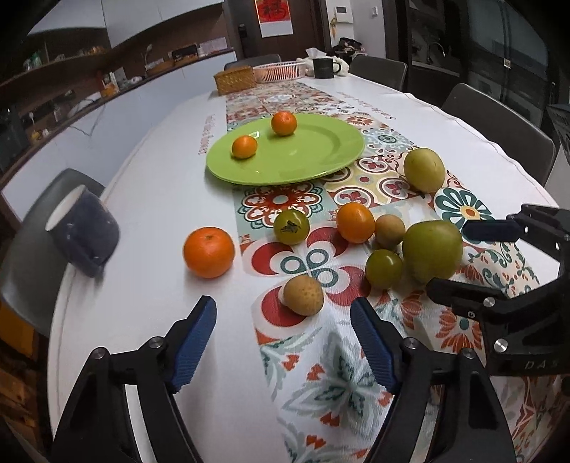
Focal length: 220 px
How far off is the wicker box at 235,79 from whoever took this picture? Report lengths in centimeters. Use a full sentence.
Along the camera's viewing axis, the wicker box at 235,79 is 67.0 cm out.
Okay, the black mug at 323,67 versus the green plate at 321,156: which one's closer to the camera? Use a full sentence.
Of the black mug at 323,67 and the green plate at 321,156, nearest the camera position is the green plate.
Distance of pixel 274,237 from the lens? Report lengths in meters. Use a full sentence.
Pixel 274,237 has a depth from the camera of 0.194 m.
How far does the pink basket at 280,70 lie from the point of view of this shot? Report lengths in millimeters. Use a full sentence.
The pink basket at 280,70 sits 696 mm from the camera.
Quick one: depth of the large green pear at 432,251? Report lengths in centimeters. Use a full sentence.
In camera coordinates, the large green pear at 432,251 has a depth of 11.7 cm.
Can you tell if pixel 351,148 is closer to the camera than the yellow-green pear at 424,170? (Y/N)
N
